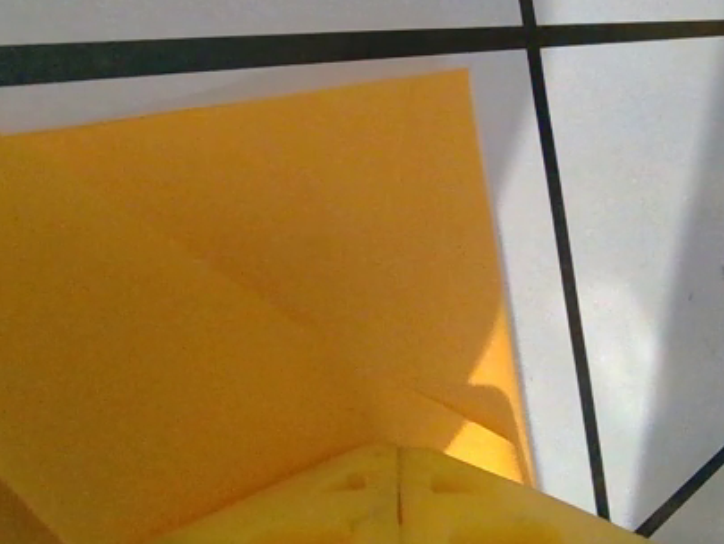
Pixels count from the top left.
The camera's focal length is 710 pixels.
Guess how far point <438, 473> is from the lens. I need it in inches. 3.3 in.
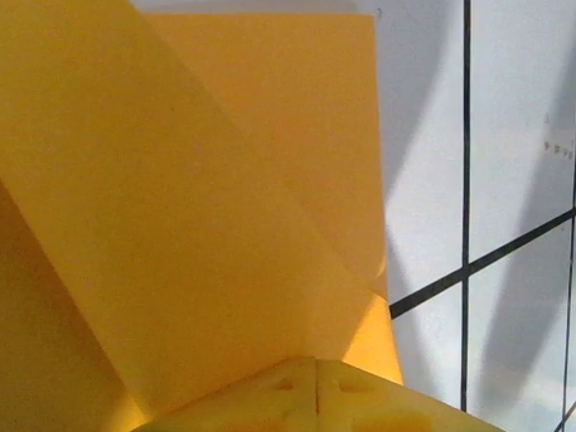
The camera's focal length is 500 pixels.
Guess how far point <432, 197> is from the lens. I need it in inches. 5.0 in.
